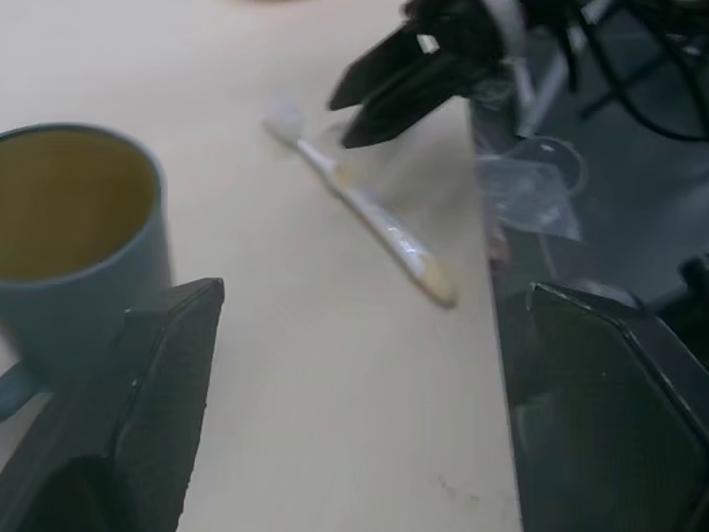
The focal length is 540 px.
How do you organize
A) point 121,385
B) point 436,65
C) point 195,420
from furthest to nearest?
point 436,65 → point 195,420 → point 121,385

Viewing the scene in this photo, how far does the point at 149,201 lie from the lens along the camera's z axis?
0.653 feet

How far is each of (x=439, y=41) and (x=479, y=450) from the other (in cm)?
20.8

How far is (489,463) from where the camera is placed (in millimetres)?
237

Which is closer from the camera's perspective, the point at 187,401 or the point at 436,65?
the point at 187,401

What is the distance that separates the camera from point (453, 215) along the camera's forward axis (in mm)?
324

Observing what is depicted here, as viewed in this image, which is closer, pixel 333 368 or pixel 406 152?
pixel 333 368

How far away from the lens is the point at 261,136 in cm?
35.1

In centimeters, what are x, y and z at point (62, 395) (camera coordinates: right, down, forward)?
(-3.5, 1.6, 6.3)

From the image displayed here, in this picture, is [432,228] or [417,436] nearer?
[417,436]

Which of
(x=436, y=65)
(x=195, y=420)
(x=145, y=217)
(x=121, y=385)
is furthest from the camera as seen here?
(x=436, y=65)

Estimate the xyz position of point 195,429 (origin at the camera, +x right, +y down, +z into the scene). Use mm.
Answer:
(-25, 26, 84)

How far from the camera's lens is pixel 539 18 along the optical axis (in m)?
0.285

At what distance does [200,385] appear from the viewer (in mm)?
88

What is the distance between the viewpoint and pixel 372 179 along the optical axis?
0.337 metres

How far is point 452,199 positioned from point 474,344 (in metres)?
0.100

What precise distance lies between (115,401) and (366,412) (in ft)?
0.635

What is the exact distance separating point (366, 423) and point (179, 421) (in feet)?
0.578

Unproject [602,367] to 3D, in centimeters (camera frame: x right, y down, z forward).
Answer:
(3.6, 1.5, 7.8)

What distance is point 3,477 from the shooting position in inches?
2.20

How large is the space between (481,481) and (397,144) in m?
0.218

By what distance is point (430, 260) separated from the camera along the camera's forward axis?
0.303 m

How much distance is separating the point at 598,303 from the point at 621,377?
15 mm
